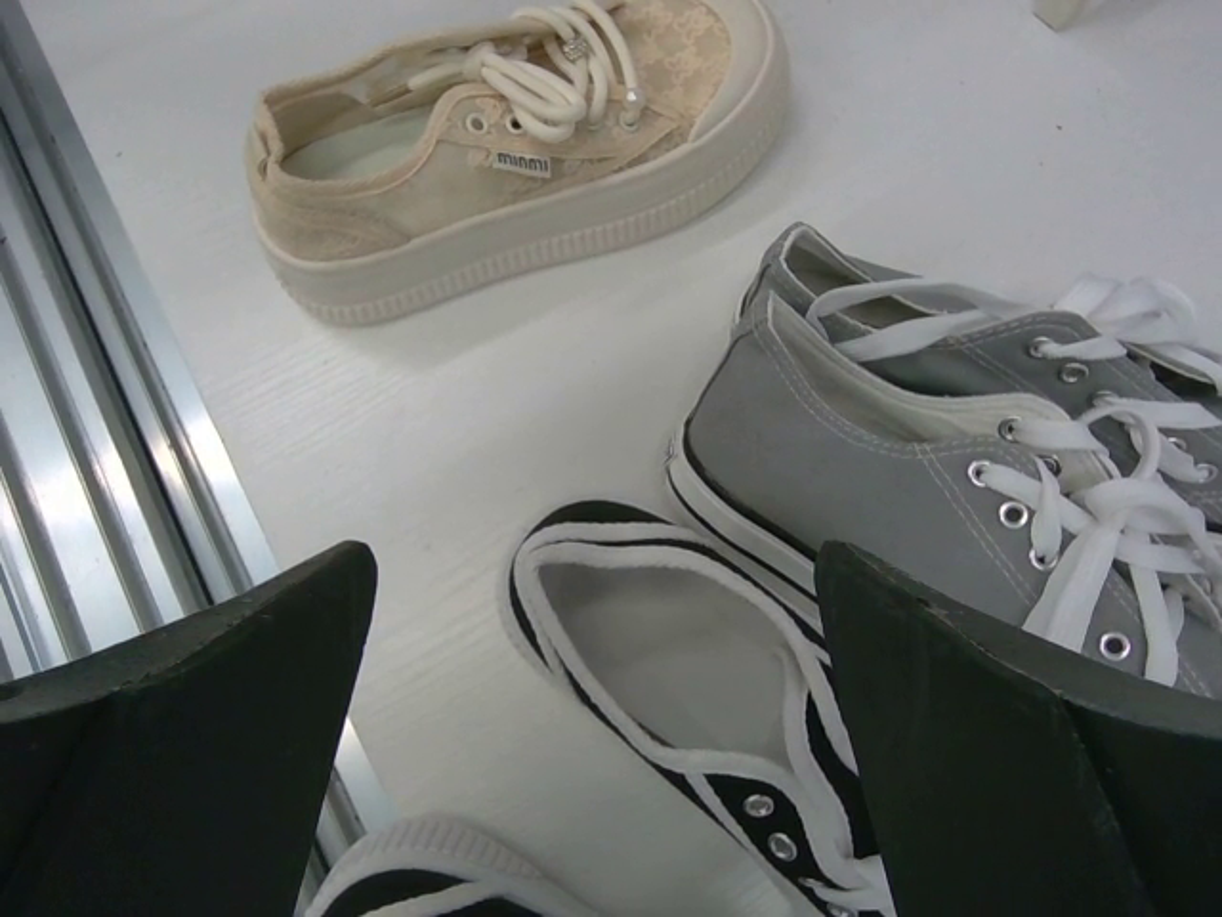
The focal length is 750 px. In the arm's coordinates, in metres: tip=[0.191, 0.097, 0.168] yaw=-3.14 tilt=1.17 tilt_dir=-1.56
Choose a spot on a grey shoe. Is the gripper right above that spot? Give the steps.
Grey shoe: pixel (990, 495)
Going straight down, the gripper lands at: (595, 631)
Offset right in the image: about 0.125 m
Offset up in the image: about 0.036 m
Image right, in the arm's axes = (cos(yaw), sin(yaw)) = (cos(-3.14), sin(-3.14)) = (-1.000, -0.002)
Image up, in the arm's axes = (-sin(yaw), cos(yaw)) = (0.002, -1.000)
Move = offset right * image right + offset up * image up = 0.125 * (-1.000, -0.002) + 0.036 * (0.002, -1.000) = (-0.125, -0.036) m
New position = tip + move = (0.191, 0.097) + (-0.125, -0.036) = (0.066, 0.061) m
Distance to move = sqrt((-0.125)^2 + (-0.036)^2) = 0.130 m
Lined up (within 0.02 m)? 0.130 >= 0.02, so no
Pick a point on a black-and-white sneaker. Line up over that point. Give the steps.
Black-and-white sneaker: pixel (701, 669)
Going straight down, the gripper lands at: (595, 631)
Offset right in the image: about 0.042 m
Offset up in the image: about -0.015 m
Image right, in the arm's axes = (cos(yaw), sin(yaw)) = (cos(-3.14), sin(-3.14)) = (-1.000, -0.002)
Image up, in the arm's axes = (-sin(yaw), cos(yaw)) = (0.002, -1.000)
Move = offset right * image right + offset up * image up = 0.042 * (-1.000, -0.002) + (-0.015) * (0.002, -1.000) = (-0.042, 0.015) m
New position = tip + move = (0.191, 0.097) + (-0.042, 0.015) = (0.149, 0.112) m
Distance to move = sqrt((-0.042)^2 + 0.015^2) = 0.045 m
Lined up already (within 0.02 m)? 0.045 >= 0.02, so no
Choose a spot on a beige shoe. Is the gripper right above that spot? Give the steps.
Beige shoe: pixel (461, 161)
Going straight down, the gripper lands at: (595, 631)
Offset right in the image: about -0.054 m
Offset up in the image: about 0.170 m
Image right, in the arm's axes = (cos(yaw), sin(yaw)) = (cos(-3.14), sin(-3.14)) = (-1.000, -0.002)
Image up, in the arm's axes = (-sin(yaw), cos(yaw)) = (0.002, -1.000)
Move = offset right * image right + offset up * image up = -0.054 * (-1.000, -0.002) + 0.170 * (0.002, -1.000) = (0.054, -0.170) m
New position = tip + move = (0.191, 0.097) + (0.054, -0.170) = (0.245, -0.073) m
Distance to move = sqrt(0.054^2 + (-0.170)^2) = 0.178 m
Lined up (within 0.02 m)? 0.178 >= 0.02, so no
